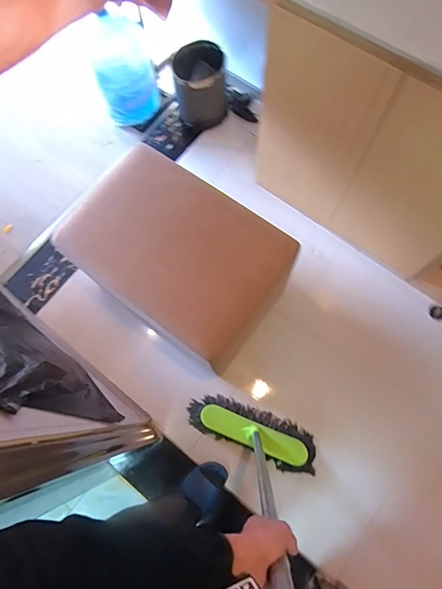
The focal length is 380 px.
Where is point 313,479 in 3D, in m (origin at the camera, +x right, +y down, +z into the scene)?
(0.325, 0.650, 1.332)

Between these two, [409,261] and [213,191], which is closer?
[213,191]

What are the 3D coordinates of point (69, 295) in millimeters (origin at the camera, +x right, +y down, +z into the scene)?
(-626, 5, 1569)

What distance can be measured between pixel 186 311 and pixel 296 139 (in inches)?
26.16

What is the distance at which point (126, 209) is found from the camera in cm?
119.2

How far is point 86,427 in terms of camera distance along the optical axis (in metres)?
0.791

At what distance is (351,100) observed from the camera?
97.4cm

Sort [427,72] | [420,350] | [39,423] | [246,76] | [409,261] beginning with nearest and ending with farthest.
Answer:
[39,423] → [427,72] → [409,261] → [420,350] → [246,76]

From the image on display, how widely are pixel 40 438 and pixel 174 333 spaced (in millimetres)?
696

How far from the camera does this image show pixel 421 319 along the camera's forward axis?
1.515m

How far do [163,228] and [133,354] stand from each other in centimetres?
53.0

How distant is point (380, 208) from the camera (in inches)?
49.25

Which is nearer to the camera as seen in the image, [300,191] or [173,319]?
[173,319]

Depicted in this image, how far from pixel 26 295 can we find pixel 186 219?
31.94 inches

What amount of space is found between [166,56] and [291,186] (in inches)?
35.90

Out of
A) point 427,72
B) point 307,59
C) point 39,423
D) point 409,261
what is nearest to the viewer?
point 39,423

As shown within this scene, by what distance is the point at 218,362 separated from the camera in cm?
137.3

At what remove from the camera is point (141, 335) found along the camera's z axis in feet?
4.770

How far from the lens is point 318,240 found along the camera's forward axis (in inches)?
62.16

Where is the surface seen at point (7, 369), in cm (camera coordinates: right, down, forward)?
(-39.5, 13.9, 70.0)

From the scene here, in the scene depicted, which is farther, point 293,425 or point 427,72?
point 293,425

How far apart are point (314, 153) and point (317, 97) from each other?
0.645ft

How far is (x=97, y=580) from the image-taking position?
318 millimetres
